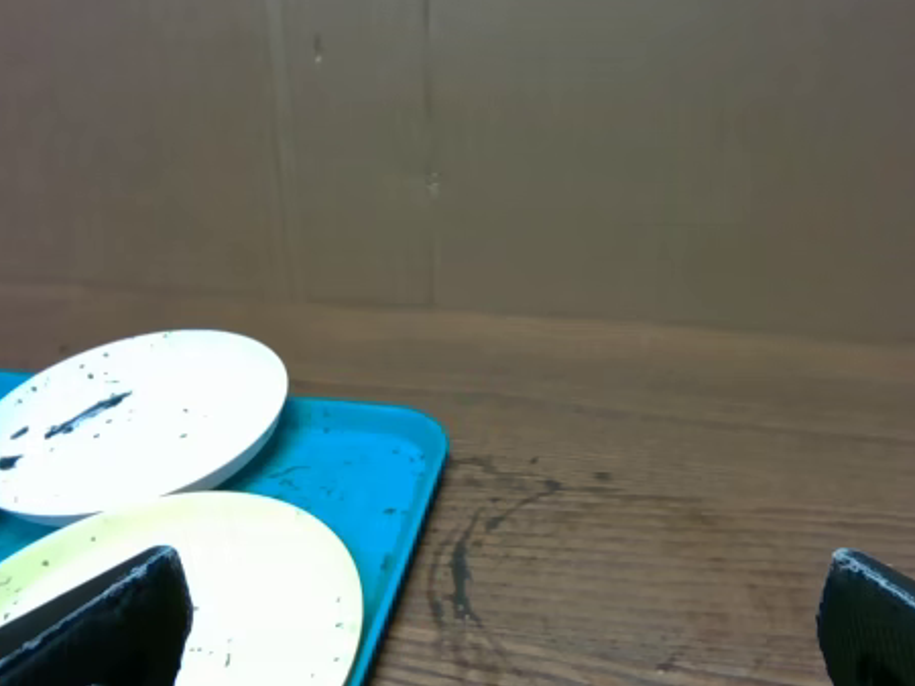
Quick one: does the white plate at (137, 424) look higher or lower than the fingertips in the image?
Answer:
Higher.
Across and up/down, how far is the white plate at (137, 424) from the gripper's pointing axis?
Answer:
Left by 241 mm / down by 158 mm.
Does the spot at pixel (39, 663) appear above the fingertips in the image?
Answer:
No.
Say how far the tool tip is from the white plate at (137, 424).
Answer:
413 mm.
